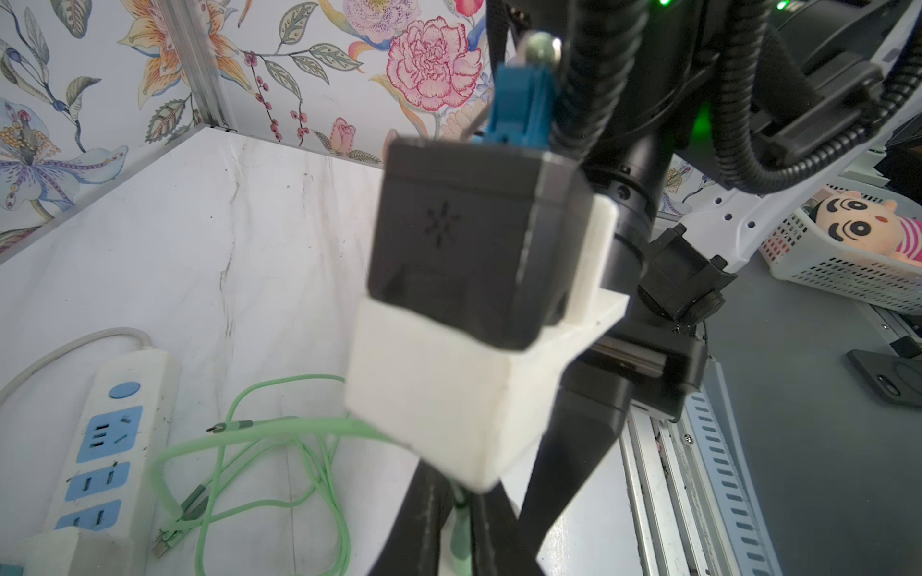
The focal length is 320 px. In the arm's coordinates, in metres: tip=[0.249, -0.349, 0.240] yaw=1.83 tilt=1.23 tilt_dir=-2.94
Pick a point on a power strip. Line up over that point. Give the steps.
Power strip: pixel (100, 449)
Going straight down, the gripper lands at: (411, 554)
Gap right in the picture ≈ -0.242 m
Gap up in the picture ≈ 0.053 m
Picture right, in the arm's axes = (cos(yaw), sin(yaw)) = (cos(1.83), sin(1.83)) = (-0.256, 0.967)
Picture up, in the arm's axes = (-sin(yaw), cos(yaw)) = (-0.967, -0.256)
Move = gap right · picture right + gap up · picture up = -0.242 · (-0.256, 0.967) + 0.053 · (-0.967, -0.256) = (0.011, -0.248) m
Goal = tip + move = (0.249, -0.349) + (0.011, -0.248) = (0.260, -0.597) m
Length of the move = √(0.011² + (-0.248)²) = 0.248 m
Lined up to begin with (within 0.02 m)? 0.248 ≥ 0.02, so no
